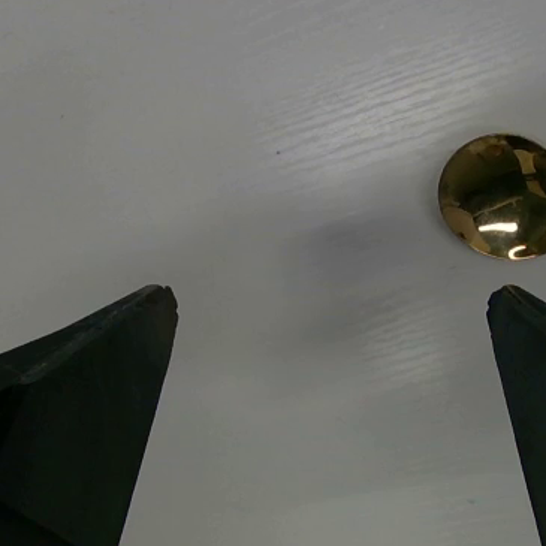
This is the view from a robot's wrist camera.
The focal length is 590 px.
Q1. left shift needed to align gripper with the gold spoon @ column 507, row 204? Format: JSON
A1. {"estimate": false}

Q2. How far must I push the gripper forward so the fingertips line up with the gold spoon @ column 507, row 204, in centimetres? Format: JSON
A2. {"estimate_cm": 3.4}

